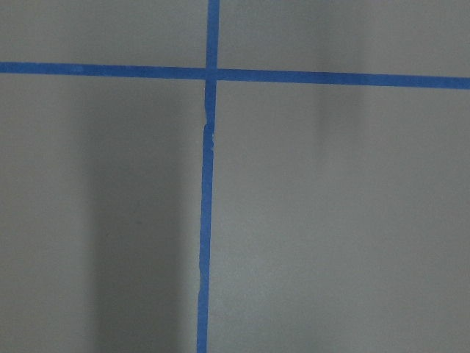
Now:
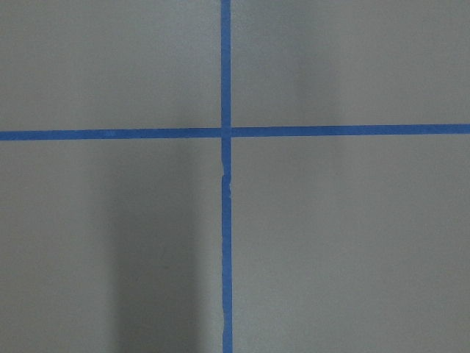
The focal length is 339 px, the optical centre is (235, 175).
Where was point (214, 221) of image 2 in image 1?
[194, 175]
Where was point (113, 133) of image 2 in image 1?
[81, 68]
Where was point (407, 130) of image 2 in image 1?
[420, 82]
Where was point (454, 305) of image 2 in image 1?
[448, 279]
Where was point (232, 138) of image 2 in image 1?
[217, 81]
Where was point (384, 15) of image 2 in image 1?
out of view
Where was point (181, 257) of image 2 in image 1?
[156, 212]
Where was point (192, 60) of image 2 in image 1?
out of view
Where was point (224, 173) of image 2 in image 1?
[207, 121]
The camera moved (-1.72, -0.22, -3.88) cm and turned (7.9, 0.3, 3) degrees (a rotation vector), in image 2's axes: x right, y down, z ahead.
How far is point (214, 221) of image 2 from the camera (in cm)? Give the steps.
Same point in image 1: (194, 175)
Lens distortion: small
Without the rotation = (194, 175) rotated by (-7.9, -0.3, -3) degrees = (193, 224)
Disparity in x = 193 - 214 = -21 px
Pixels from centre = 193 - 235 = -42 px
Depth = (focal length * move right - pixels from centre * move ahead) / disparity = (339 * (-1.72) - (-42) * (-3.88)) / (-21) = (-583.08 - 162.96) / (-21) = -746.04 / (-21) = 35.5 cm
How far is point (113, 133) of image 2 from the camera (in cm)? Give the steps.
Same point in image 1: (81, 68)
Lens distortion: small
Without the rotation = (81, 68) rotated by (-7.9, -0.3, -3) degrees = (80, 125)
Disparity in x = 80 - 113 = -33 px
Pixels from centre = 80 - 235 = -155 px
Depth = (focal length * move right - pixels from centre * move ahead) / disparity = (339 * (-1.72) - (-155) * (-3.88)) / (-33) = (-583.08 - 601.4) / (-33) = -1184.48 / (-33) = 35.9 cm
